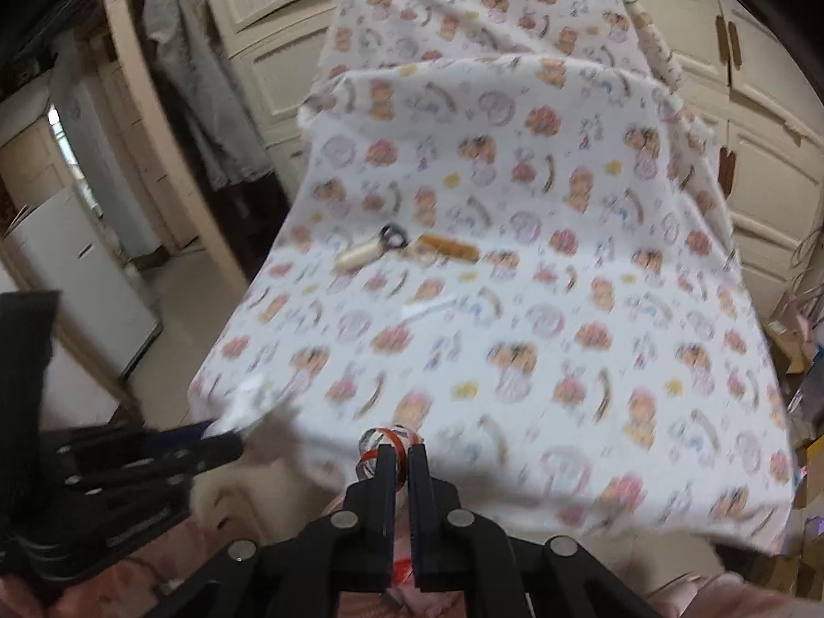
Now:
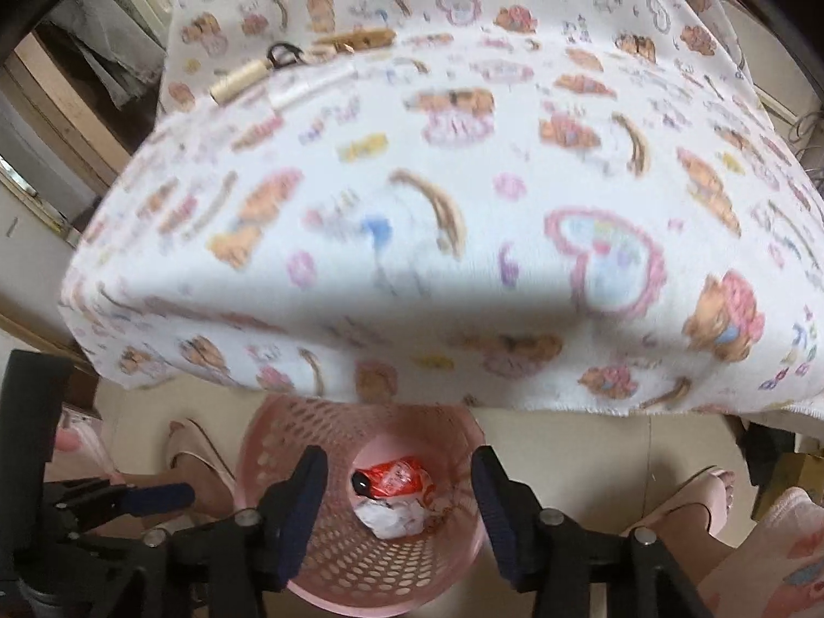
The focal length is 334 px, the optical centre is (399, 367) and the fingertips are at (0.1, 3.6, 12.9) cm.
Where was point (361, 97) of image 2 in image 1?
[461, 334]
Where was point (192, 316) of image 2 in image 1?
[335, 450]
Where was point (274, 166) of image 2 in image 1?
[411, 382]
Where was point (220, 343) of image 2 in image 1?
[346, 466]
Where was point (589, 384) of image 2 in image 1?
[560, 518]
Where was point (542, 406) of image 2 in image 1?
[534, 527]
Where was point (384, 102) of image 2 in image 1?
[474, 347]
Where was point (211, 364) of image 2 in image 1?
[334, 477]
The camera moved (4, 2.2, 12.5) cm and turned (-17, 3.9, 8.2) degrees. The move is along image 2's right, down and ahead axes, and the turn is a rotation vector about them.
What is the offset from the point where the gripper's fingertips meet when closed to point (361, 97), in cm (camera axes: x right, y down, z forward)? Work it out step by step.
Same point in image 1: (461, 334)
Lens distortion: too large to triangulate
Depth ≈ 12.0 cm
Right of the camera ≈ -1.9 cm
Down from the camera ≈ -12.9 cm
From the fingertips = (right, down, depth) − fingertips = (-1.9, -12.9, 12.0) − (0.1, 3.6, 12.9) = (-2.0, -16.5, -0.9) cm
If I closed now, would that point be between the fingertips? no
